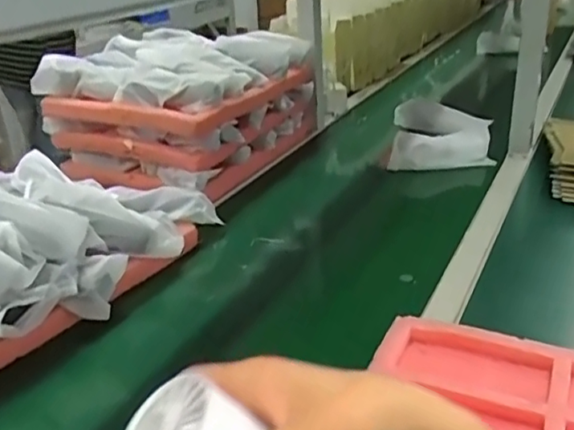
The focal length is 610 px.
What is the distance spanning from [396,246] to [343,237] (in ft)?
0.407

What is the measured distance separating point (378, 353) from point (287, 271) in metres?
0.959

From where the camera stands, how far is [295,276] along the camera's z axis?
1.564 meters

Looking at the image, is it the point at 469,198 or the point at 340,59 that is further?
the point at 340,59

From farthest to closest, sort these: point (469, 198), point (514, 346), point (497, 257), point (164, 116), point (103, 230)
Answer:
point (469, 198) → point (497, 257) → point (164, 116) → point (103, 230) → point (514, 346)

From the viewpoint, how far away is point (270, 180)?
116.7cm

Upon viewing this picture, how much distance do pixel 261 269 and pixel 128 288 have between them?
1.722ft

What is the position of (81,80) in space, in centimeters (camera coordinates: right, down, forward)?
(-34.6, -22.7, 102.3)

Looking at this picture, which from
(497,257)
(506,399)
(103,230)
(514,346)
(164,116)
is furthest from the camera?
(497,257)

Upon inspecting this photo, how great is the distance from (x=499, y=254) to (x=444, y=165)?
7.27 inches

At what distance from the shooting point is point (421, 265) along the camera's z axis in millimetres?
1482

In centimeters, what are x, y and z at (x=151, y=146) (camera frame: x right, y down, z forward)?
(-22.1, -11.2, 98.7)

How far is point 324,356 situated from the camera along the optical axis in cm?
180.7

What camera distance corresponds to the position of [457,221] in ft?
4.250

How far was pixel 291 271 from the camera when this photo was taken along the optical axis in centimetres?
154.9

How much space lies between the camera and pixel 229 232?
3.137ft

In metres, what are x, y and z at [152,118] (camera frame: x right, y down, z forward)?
(-0.208, -0.149, 0.937)

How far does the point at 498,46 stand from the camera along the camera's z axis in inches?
78.51

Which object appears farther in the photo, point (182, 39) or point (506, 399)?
point (182, 39)

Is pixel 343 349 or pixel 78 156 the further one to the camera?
pixel 343 349

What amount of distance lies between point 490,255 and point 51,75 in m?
0.812

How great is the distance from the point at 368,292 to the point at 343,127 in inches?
17.79

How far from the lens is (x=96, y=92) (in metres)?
1.013
